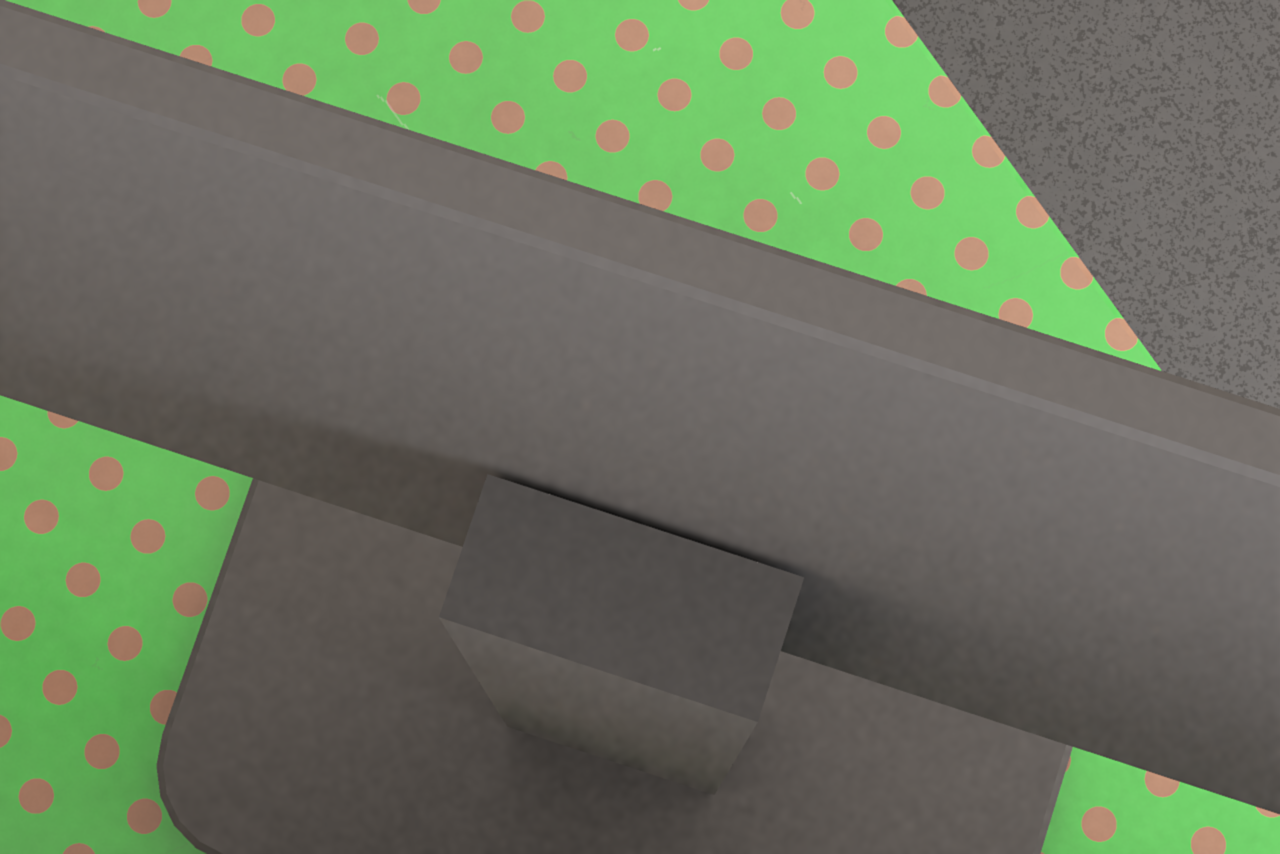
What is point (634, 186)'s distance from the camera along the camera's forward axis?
0.79 m

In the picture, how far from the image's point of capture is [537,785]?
758 millimetres

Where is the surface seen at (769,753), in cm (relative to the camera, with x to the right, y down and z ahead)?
(3.3, 8.2, 75.9)

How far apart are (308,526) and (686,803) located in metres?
0.12

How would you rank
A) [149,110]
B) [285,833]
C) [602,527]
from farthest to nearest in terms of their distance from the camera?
[285,833] → [602,527] → [149,110]

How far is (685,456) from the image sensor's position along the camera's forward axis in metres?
0.42

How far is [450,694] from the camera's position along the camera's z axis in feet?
2.50

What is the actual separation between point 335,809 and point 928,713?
0.15 metres

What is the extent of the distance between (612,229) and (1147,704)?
234mm

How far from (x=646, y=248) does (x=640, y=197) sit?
1.564 feet

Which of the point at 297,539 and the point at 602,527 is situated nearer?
the point at 602,527

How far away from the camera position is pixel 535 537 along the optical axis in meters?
0.50

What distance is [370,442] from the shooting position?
51.9 centimetres

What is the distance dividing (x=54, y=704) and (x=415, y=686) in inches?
3.69

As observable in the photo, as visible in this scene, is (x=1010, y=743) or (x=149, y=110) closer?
(x=149, y=110)

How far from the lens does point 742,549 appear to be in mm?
498

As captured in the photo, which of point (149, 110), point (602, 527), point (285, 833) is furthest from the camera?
point (285, 833)

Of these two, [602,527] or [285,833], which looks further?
[285,833]

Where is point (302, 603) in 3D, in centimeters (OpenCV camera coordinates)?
(-8.6, 4.5, 76.5)

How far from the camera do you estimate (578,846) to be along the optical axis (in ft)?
2.48

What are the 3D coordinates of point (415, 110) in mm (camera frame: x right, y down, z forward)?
(-59, -84, 797)

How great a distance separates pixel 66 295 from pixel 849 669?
0.22m

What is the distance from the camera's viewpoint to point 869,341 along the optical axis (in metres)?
0.32
